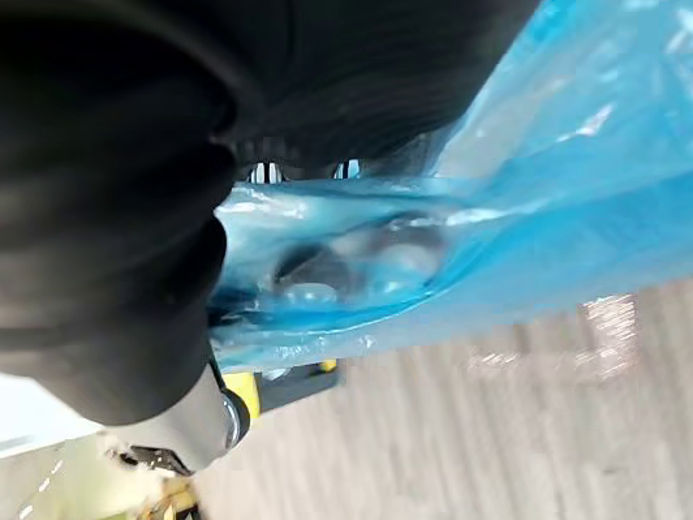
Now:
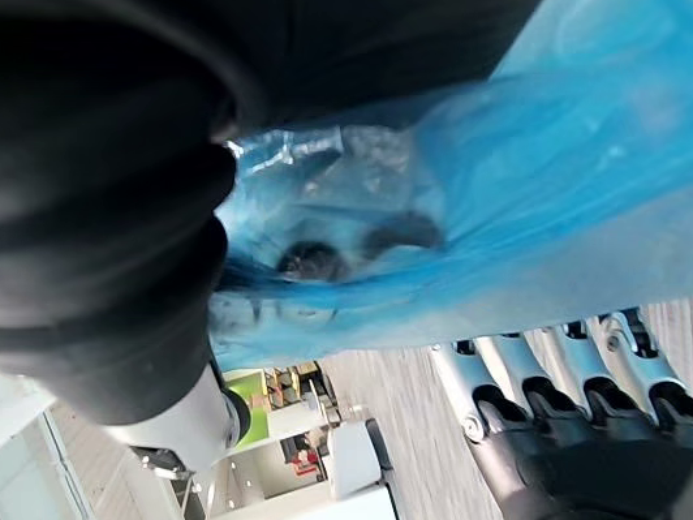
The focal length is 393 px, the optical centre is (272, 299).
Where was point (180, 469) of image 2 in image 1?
on the gripper
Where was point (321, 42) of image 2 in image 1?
on the gripper
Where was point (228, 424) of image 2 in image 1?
on the gripper
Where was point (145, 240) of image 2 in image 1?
on the gripper
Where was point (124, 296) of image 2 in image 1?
on the gripper
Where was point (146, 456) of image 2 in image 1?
on the gripper
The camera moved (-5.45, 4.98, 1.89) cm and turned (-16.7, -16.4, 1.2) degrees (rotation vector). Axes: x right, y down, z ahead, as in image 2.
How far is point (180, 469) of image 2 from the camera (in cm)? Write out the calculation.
Match in image 1: it moves with the camera, so can't triangulate
Depth by eye ≈ 9.8 cm
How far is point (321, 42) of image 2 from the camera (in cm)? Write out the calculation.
Match in image 1: it moves with the camera, so can't triangulate
Depth by eye ≈ 5.0 cm
